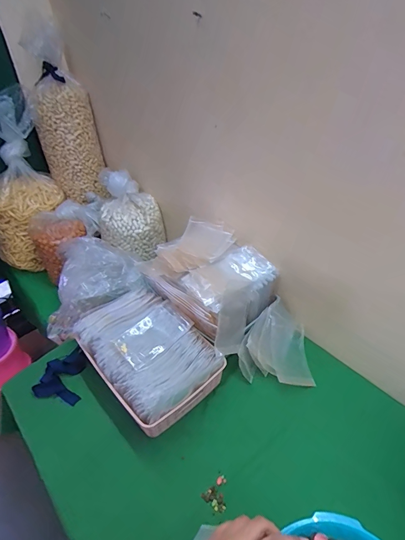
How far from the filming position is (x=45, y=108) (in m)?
1.259

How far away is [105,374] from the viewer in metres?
0.722

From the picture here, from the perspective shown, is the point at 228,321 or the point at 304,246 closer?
the point at 228,321

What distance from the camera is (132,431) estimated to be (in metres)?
0.732

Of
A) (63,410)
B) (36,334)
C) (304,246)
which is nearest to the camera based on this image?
(63,410)

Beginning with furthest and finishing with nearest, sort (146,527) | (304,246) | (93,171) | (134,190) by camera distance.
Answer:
(93,171)
(134,190)
(304,246)
(146,527)

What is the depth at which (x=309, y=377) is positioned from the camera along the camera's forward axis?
2.597 feet

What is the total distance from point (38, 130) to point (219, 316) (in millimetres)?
1081

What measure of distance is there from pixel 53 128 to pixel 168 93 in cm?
55.6

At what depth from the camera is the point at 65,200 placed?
1.289 meters

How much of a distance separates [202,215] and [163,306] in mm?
322

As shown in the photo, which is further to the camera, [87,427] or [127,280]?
[127,280]

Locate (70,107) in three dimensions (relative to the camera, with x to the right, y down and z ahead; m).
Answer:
(-0.480, -0.591, 1.237)

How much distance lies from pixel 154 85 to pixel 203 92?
0.470ft

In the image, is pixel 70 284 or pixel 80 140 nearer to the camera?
pixel 70 284

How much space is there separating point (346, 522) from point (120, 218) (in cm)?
96.3

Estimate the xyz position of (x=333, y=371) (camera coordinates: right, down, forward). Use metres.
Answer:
(0.301, 0.233, 0.781)

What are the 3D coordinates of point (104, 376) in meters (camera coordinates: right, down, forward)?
(-0.207, 0.226, 0.721)

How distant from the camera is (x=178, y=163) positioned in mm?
1081

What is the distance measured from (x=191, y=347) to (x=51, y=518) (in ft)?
3.229

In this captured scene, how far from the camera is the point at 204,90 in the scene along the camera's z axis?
0.976 m

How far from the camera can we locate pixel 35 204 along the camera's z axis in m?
1.259

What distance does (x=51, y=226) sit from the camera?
3.870 ft
